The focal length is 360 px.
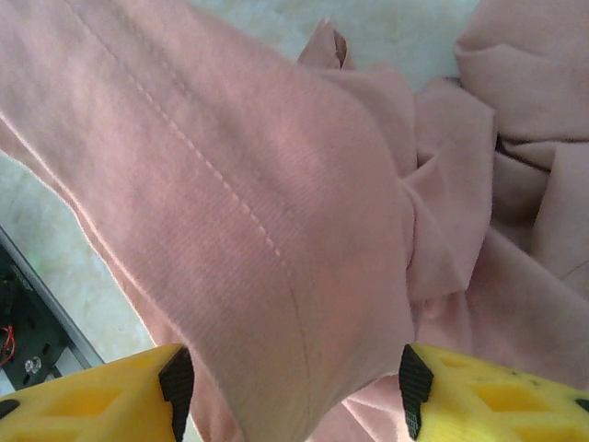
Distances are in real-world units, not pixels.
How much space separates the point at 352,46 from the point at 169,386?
27.5cm

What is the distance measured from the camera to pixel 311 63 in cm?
26.2

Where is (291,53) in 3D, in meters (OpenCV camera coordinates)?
(-0.003, -0.143, 0.301)

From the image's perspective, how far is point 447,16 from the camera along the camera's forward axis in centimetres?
25.5

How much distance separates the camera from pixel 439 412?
70 mm

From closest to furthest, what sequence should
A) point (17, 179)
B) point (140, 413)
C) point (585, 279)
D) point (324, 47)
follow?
point (140, 413), point (585, 279), point (324, 47), point (17, 179)

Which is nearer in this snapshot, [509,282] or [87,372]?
[87,372]

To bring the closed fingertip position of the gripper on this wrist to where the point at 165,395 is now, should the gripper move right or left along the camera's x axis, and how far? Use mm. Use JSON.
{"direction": "left", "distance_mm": 29}

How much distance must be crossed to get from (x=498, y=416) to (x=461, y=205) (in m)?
0.13

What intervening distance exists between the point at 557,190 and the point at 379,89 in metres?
0.10

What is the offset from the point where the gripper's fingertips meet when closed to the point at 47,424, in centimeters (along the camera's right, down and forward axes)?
(-4.1, -0.3, -3.5)

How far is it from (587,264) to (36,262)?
453mm

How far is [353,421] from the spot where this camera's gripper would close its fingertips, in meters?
0.14

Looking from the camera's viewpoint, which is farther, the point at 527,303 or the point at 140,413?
the point at 527,303

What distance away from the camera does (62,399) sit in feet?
0.22

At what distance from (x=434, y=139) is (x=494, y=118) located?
35 millimetres

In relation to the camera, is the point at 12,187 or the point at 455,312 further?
the point at 12,187

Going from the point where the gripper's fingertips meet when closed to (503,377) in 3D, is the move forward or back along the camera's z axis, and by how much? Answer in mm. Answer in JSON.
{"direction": "back", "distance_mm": 22}

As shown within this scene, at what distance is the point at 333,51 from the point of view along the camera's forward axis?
0.850 feet

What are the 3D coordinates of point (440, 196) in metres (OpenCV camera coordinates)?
(0.069, -0.013, 0.172)

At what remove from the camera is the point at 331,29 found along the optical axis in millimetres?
266

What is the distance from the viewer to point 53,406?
6.4 centimetres

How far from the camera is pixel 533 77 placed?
7.71 inches

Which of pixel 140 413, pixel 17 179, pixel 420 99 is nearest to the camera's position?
pixel 140 413

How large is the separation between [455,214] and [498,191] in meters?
0.04

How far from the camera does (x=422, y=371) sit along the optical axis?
0.08 metres

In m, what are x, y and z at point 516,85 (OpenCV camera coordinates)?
(0.123, -0.077, 0.198)
